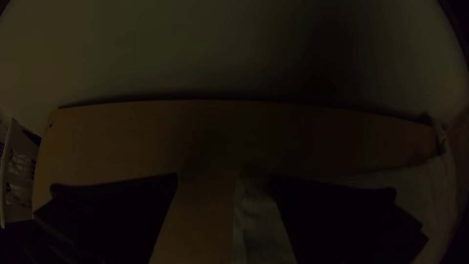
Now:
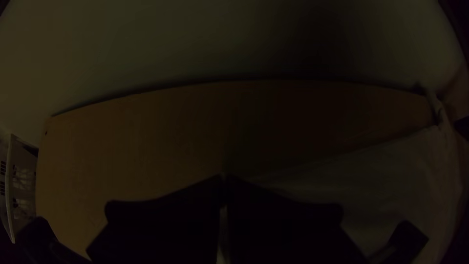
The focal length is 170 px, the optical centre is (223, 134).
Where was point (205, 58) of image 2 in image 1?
[239, 74]
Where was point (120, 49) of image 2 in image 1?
[149, 49]
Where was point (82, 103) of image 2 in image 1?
[94, 100]
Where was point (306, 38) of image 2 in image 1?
[338, 67]
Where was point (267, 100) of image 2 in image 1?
[297, 125]
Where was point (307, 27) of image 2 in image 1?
[341, 56]
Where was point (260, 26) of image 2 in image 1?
[299, 50]
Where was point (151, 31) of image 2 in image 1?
[188, 35]
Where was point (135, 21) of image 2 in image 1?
[172, 21]
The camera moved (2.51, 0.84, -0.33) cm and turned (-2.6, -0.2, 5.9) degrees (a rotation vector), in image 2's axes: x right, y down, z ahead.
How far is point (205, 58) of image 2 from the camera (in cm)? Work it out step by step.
In image 1: (239, 74)
Lens distortion: too large to triangulate
Depth: about 14.6 cm
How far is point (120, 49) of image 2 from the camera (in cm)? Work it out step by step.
In image 1: (149, 49)
Lens distortion: too large to triangulate
Depth: about 11.7 cm
